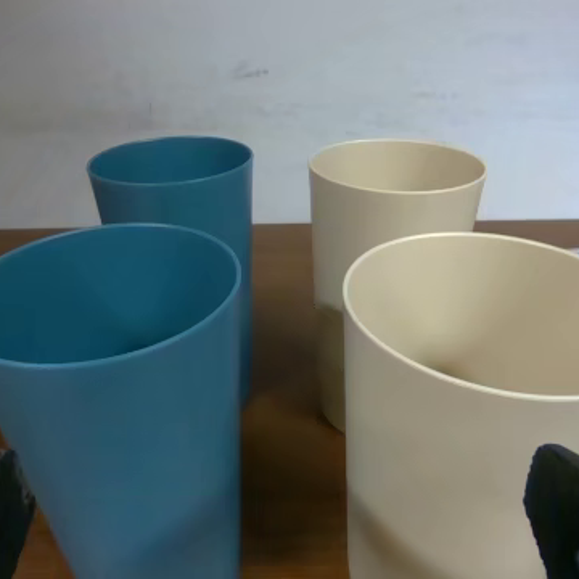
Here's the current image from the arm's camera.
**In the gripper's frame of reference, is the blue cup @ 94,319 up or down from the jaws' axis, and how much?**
3.0 centimetres down.

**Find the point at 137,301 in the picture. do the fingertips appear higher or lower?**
Lower.

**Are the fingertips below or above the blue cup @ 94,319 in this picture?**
Below.

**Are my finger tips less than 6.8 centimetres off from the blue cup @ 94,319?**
No.

